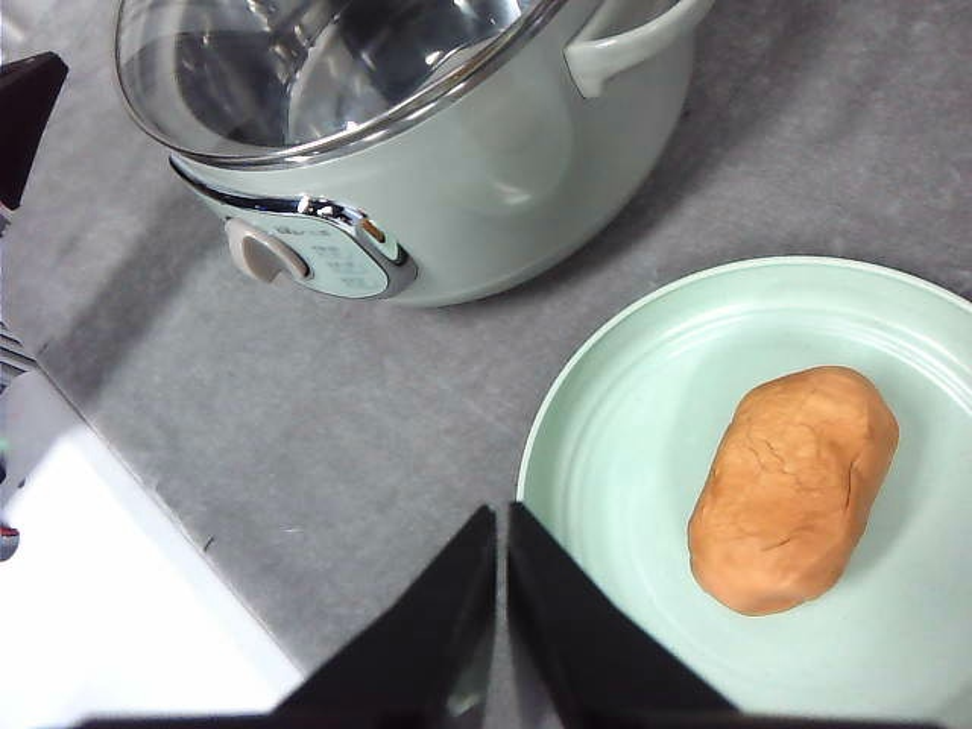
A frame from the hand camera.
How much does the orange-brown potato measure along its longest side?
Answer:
3.5 in
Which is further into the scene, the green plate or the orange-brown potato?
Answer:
the green plate
